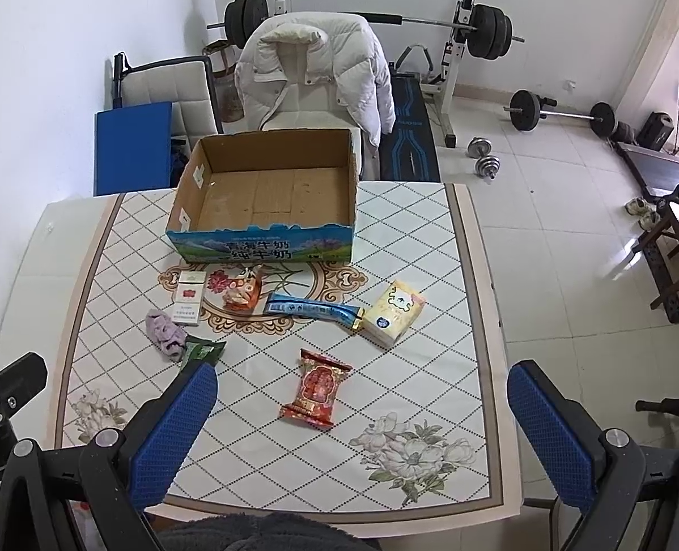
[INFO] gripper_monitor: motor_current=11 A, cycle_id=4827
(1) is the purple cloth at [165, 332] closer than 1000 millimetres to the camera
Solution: yes
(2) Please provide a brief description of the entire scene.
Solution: A table with a patterned covering holds an open cardboard box and several small items, including colourful packets and a crumpled purple cloth. Behind it are a chair with a white padded jacket draped over it and exercise equipment such as barbells and dumbbells. Two dark gripper parts with blue pads are visible in the foreground.
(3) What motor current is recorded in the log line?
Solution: 11 A
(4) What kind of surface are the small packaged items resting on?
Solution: They are resting on a table covered with a light cloth bearing a diamond lattice and floral pattern.
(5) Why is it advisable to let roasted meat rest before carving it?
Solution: Resting allows the juices to redistribute, so that the meat stays moist when it is carved.
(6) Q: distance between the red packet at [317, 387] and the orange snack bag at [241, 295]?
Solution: Straight line: 196 millimetres.
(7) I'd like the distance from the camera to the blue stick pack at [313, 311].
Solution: Maybe 580 millimetres.
